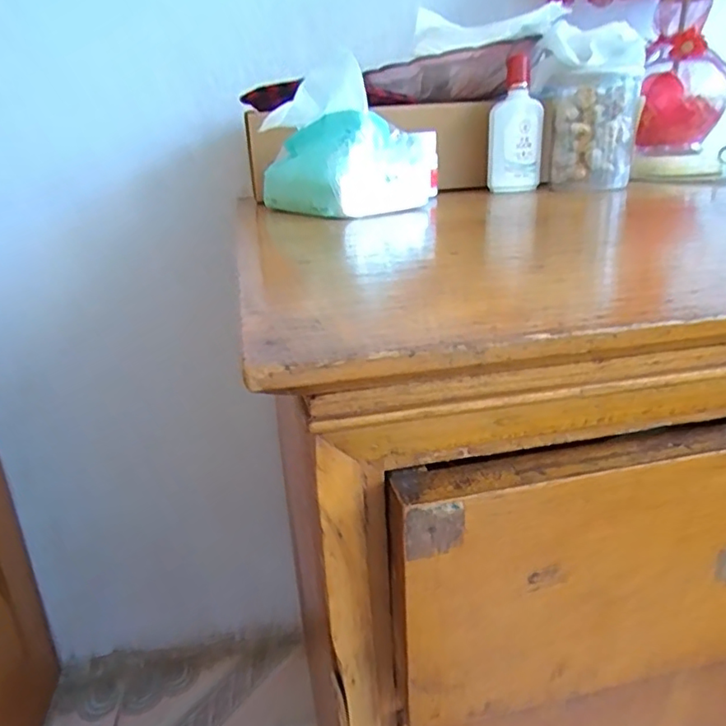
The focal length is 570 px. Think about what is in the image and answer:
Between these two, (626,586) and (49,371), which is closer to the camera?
(626,586)

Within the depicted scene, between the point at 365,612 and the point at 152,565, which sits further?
the point at 152,565

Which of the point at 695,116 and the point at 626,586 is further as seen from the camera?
the point at 695,116

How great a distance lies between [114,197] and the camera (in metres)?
0.835

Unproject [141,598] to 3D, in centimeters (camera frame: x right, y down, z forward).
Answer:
(-40.3, 43.0, 103.9)

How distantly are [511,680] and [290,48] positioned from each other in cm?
81.4

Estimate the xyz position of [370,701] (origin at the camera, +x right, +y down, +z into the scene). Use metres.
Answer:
(0.004, 0.156, 0.263)

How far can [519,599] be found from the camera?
9.37 inches

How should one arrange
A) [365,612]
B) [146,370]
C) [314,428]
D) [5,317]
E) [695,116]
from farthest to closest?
[146,370]
[5,317]
[695,116]
[365,612]
[314,428]

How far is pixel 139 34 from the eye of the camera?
697mm

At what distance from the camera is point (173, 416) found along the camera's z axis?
1.021 metres

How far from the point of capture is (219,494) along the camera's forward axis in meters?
1.083

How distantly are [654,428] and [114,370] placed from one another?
0.883 metres

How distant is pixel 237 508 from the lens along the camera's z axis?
1.095 metres

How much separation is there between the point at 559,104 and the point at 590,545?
51.6 centimetres

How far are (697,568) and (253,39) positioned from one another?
0.777m

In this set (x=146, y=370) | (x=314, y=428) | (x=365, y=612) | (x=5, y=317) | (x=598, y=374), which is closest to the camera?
(x=314, y=428)

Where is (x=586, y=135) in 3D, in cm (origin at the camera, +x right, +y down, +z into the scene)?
(22.8, -23.2, 58.5)

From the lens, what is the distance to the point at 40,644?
937 millimetres

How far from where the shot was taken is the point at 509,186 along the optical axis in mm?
617

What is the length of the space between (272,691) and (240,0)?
3.330 feet

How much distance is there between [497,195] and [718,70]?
31.9cm

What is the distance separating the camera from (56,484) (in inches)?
38.00
